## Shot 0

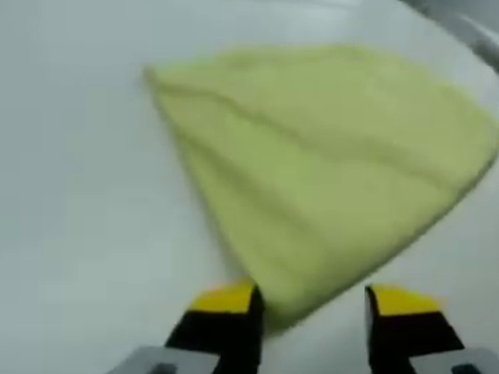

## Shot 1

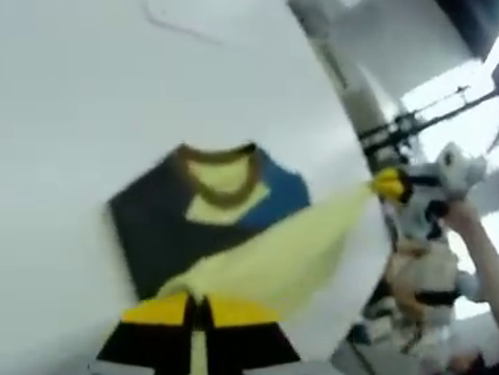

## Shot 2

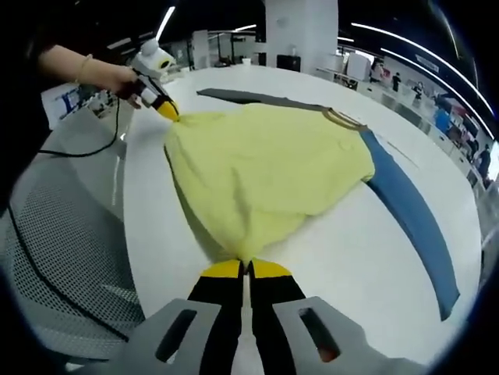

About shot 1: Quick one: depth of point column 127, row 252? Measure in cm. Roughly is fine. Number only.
20
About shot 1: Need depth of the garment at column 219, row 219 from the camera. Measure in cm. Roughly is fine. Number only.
30
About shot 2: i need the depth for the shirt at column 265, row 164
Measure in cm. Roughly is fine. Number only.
22
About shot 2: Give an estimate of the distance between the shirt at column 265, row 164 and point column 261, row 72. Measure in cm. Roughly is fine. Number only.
105
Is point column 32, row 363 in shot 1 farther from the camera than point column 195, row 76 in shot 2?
No
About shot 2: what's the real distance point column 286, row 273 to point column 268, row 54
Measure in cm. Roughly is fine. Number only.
375
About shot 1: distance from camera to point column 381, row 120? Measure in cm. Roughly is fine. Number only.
207
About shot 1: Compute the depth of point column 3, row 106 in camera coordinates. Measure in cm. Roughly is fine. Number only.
16
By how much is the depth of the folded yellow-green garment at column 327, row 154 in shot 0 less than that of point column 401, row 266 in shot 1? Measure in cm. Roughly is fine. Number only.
110
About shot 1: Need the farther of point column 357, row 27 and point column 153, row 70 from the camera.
point column 357, row 27
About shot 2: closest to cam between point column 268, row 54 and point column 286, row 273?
point column 286, row 273
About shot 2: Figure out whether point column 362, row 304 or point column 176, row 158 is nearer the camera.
point column 362, row 304
